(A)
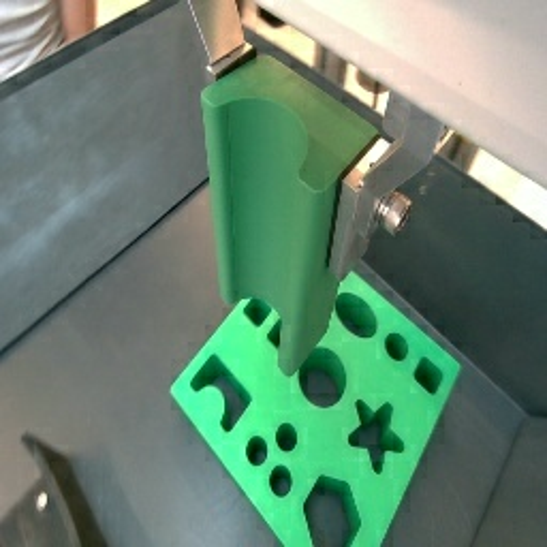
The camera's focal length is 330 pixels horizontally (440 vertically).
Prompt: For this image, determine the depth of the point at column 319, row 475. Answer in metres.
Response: 0.322 meters

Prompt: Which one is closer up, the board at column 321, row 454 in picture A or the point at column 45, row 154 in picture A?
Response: the board at column 321, row 454 in picture A

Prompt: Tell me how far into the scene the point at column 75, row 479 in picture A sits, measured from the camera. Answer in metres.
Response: 0.367 meters

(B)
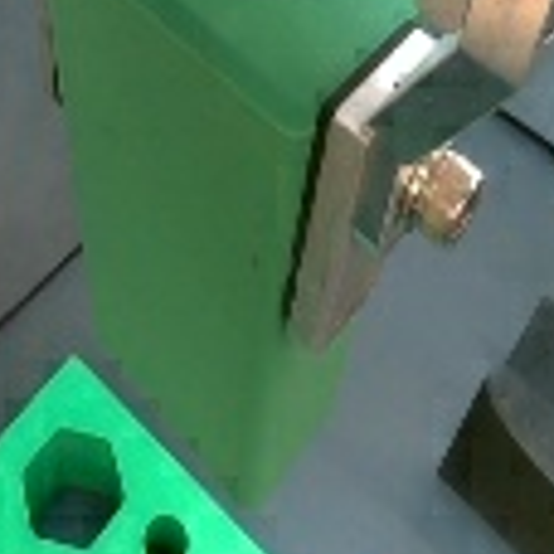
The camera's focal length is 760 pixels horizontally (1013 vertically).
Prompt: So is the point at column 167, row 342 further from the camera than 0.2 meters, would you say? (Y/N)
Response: N

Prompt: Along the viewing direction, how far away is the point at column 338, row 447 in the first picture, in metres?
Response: 0.333 meters

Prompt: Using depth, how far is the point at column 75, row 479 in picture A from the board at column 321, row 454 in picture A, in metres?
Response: 0.272 meters

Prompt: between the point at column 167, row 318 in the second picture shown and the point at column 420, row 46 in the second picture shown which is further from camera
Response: the point at column 167, row 318 in the second picture shown

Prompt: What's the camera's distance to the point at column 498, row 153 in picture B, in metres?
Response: 0.610 meters

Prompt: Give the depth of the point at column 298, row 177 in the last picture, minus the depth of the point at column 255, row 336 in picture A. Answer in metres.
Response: -0.272 meters

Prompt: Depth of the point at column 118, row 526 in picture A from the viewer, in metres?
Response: 0.347 meters

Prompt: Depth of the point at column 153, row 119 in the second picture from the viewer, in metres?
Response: 0.130 meters

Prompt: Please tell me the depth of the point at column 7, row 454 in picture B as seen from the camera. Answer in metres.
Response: 0.374 meters

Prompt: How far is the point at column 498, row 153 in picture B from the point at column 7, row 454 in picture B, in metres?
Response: 0.407 meters

